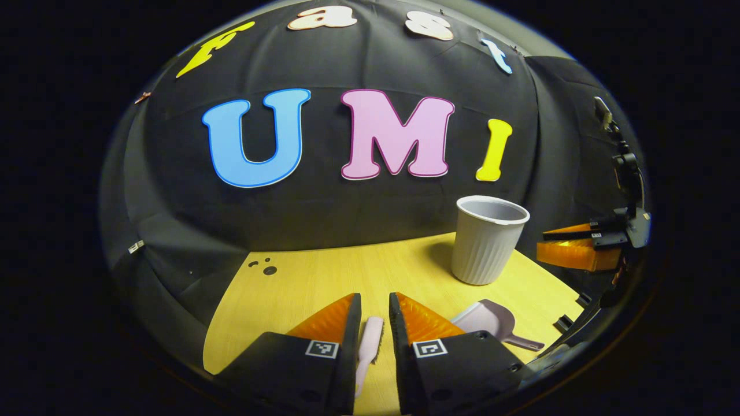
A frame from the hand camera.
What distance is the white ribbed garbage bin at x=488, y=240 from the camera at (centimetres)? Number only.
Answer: 36.1
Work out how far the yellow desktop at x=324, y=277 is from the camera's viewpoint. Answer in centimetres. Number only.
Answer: 50.7
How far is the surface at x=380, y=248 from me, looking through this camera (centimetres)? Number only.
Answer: 65.8
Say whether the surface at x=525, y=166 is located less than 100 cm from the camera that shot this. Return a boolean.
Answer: True
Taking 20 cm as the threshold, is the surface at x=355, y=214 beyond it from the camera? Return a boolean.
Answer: True
